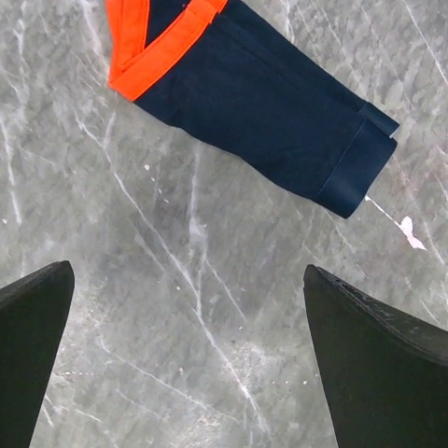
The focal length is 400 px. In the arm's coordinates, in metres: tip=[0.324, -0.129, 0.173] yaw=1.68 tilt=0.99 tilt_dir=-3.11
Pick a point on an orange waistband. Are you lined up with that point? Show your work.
Orange waistband: pixel (142, 63)
Going straight down, the gripper lands at: (170, 270)
Gap right in the picture ≈ -0.025 m
Gap up in the picture ≈ 0.151 m
Picture right, in the arm's axes = (cos(yaw), sin(yaw)) = (cos(1.68), sin(1.68)) = (-0.109, 0.994)
Picture up, in the arm's axes = (-sin(yaw), cos(yaw)) = (-0.994, -0.109)
Move = gap right × picture right + gap up × picture up = -0.025 × (-0.109, 0.994) + 0.151 × (-0.994, -0.109) = (-0.147, -0.041) m
New position = tip + move = (0.324, -0.129) + (-0.147, -0.041) = (0.177, -0.170) m
Length of the move = √((-0.147)² + (-0.041)²) = 0.153 m
Lined up (within 0.02 m)? 0.153 ≥ 0.02, so no
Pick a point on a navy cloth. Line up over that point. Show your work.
Navy cloth: pixel (246, 93)
Going straight down, the gripper lands at: (170, 270)
Gap right in the picture ≈ 0.054 m
Gap up in the picture ≈ 0.133 m
Picture right, in the arm's axes = (cos(yaw), sin(yaw)) = (cos(1.68), sin(1.68)) = (-0.109, 0.994)
Picture up, in the arm's axes = (-sin(yaw), cos(yaw)) = (-0.994, -0.109)
Move = gap right × picture right + gap up × picture up = 0.054 × (-0.109, 0.994) + 0.133 × (-0.994, -0.109) = (-0.138, 0.039) m
New position = tip + move = (0.324, -0.129) + (-0.138, 0.039) = (0.186, -0.090) m
Length of the move = √((-0.138)² + 0.039²) = 0.143 m
Lined up to begin with (within 0.02 m)? 0.143 ≥ 0.02, so no
